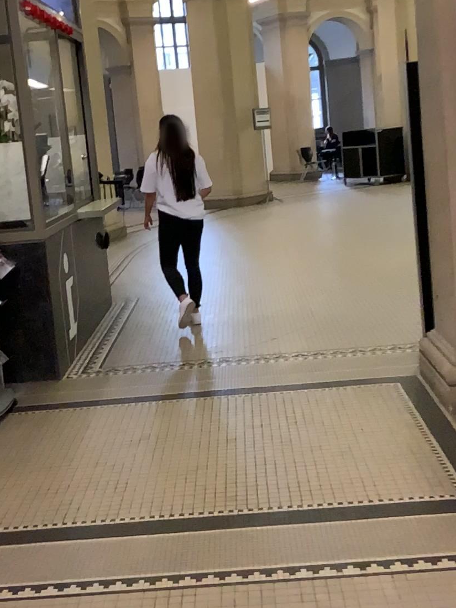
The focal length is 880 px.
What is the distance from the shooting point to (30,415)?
16.3ft

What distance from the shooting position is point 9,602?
305 centimetres

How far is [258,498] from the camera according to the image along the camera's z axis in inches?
145

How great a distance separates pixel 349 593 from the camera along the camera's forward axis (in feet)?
9.62

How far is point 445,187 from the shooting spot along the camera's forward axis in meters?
4.55

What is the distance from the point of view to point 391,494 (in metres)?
3.62

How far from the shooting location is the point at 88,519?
3.64 m
